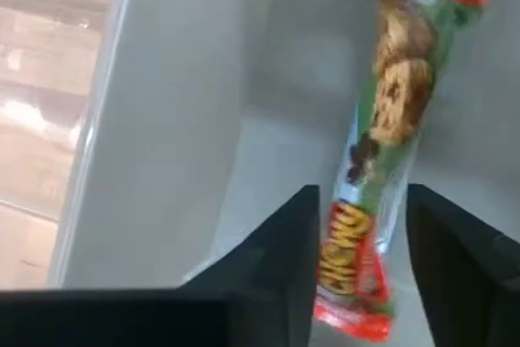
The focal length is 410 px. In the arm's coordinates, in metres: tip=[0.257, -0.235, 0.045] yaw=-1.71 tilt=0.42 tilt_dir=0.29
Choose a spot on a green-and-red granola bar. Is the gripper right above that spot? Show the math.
Green-and-red granola bar: pixel (390, 117)
Spot straight below the gripper: (364, 193)
Offset right in the picture: about 0.008 m
Offset up in the picture: about 0.022 m
Picture right, in the arm's axes = (cos(yaw), sin(yaw)) = (cos(-1.71), sin(-1.71)) = (-0.139, -0.990)
Picture up, in the arm's axes = (-sin(yaw), cos(yaw)) = (0.990, -0.139)
Move = offset right * picture right + offset up * picture up = 0.008 * (-0.139, -0.990) + 0.022 * (0.990, -0.139) = (0.021, -0.011) m
New position = tip + move = (0.257, -0.235) + (0.021, -0.011) = (0.278, -0.246) m
Distance to move = sqrt(0.021^2 + (-0.011)^2) = 0.024 m
Lined up (within 0.02 m)? 0.024 >= 0.02, so no
